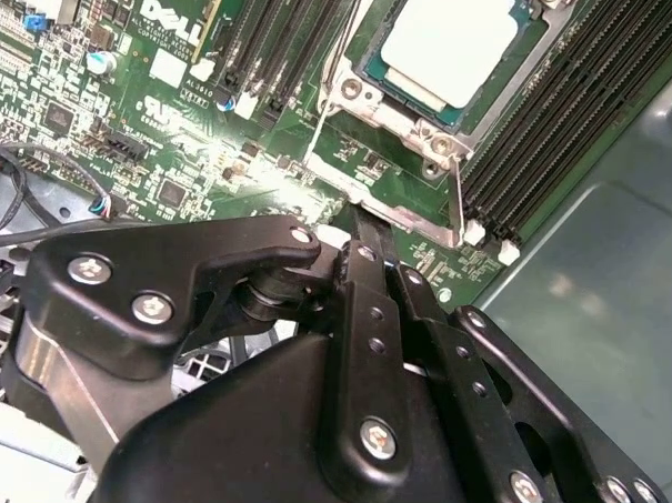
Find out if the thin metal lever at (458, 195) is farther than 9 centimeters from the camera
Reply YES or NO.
YES.
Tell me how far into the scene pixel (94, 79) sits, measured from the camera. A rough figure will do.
19 centimeters.
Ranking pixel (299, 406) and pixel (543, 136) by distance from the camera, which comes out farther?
Pixel (543, 136).
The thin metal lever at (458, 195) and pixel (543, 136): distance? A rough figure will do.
5 centimeters.
